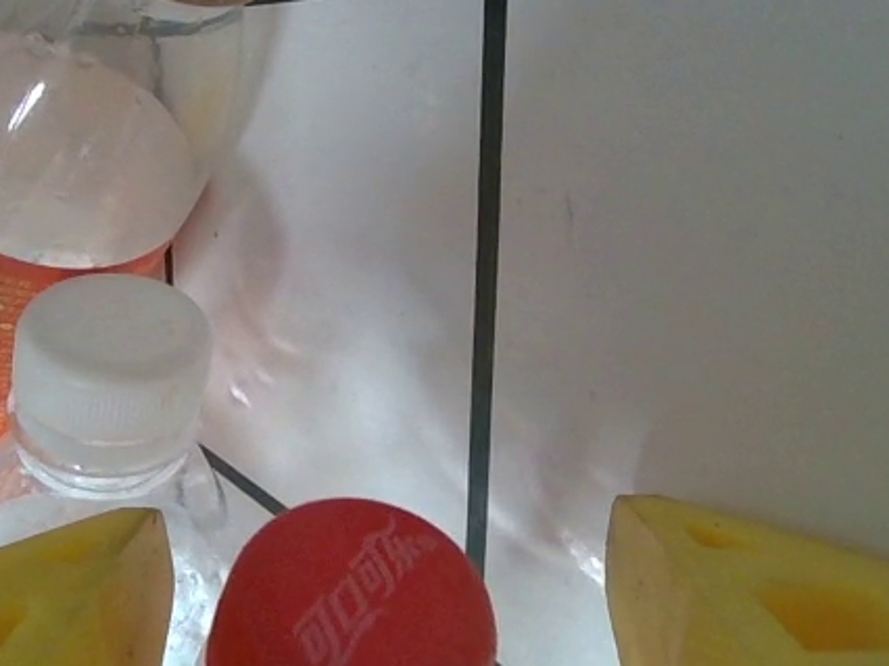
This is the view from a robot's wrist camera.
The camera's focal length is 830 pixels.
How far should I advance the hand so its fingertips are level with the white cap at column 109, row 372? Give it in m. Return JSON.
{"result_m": 0.04}
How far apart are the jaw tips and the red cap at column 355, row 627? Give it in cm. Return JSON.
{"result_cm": 2}
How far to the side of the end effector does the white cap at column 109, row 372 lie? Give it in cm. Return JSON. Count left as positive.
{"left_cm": 4}
